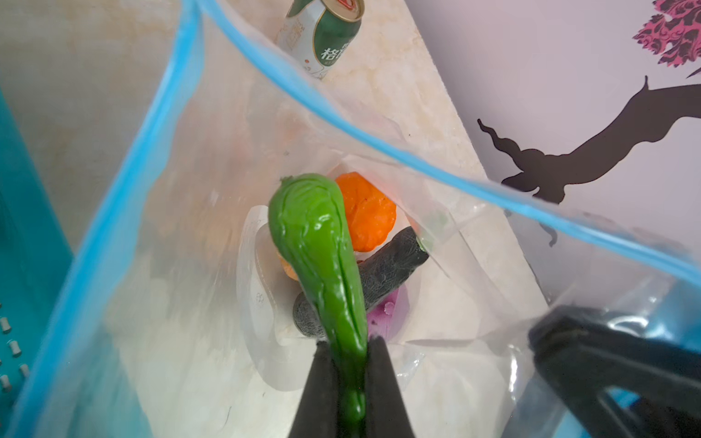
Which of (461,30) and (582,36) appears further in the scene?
(461,30)

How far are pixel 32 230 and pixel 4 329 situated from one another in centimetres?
11.3

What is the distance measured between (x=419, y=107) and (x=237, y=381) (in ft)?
1.34

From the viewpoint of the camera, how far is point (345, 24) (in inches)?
10.46

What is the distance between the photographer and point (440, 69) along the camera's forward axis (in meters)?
0.59

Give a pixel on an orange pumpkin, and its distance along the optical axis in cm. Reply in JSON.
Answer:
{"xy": [366, 213], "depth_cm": 29.6}

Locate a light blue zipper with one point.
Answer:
[377, 146]

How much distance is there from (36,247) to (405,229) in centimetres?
19.1

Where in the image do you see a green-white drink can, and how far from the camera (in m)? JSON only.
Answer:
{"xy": [322, 24], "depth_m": 0.261}

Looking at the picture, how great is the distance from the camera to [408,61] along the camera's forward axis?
484 mm

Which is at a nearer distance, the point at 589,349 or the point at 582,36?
the point at 589,349

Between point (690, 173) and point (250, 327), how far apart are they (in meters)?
0.56

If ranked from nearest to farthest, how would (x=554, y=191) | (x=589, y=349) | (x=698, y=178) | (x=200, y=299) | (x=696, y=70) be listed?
(x=589, y=349), (x=200, y=299), (x=696, y=70), (x=698, y=178), (x=554, y=191)

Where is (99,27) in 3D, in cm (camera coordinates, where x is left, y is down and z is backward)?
(22.2, -15.8, -25.2)

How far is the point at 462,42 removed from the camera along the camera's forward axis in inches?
21.28

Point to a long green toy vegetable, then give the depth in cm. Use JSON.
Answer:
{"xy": [320, 255], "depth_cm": 8.4}

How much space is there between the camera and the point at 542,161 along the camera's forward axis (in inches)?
20.60

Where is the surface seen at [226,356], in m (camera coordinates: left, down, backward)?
(0.102, 0.104, -0.265)

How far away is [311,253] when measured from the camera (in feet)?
0.28

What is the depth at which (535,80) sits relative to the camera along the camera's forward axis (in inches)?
19.05

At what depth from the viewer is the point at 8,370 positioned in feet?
0.65

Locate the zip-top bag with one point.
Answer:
[187, 231]
